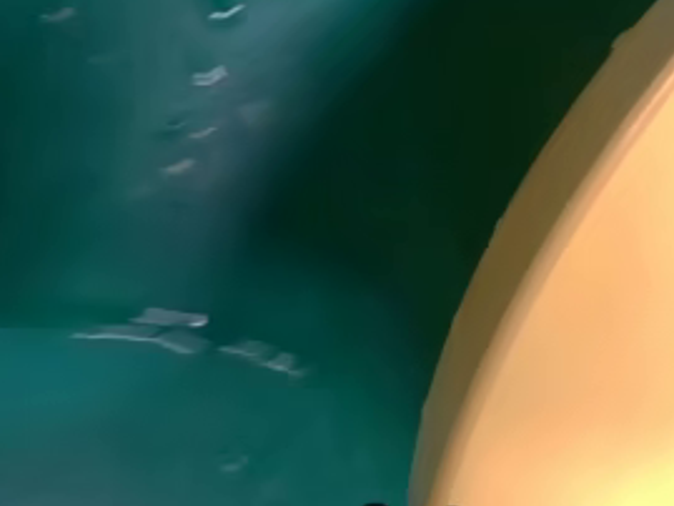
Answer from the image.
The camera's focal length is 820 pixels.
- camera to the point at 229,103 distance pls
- In camera coordinates, the point at 229,103 has a depth of 5.5 in.
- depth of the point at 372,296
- The camera depth at the point at 372,296 is 6.0 in.
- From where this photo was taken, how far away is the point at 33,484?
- The estimated depth of the point at 33,484 from the camera is 5.5 in.
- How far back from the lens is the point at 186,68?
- As far as I can tell, the point at 186,68 is 5.4 in from the camera.
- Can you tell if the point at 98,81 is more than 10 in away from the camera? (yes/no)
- No
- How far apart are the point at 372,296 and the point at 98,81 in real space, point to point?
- The distance from the point at 372,296 to the point at 98,81 is 2.4 in.
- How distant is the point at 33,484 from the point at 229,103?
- In the real scene, the point at 229,103 and the point at 33,484 are separated by 2.8 in, point to point.
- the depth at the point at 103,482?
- From where the picture was taken, the point at 103,482 is about 5.7 in away.
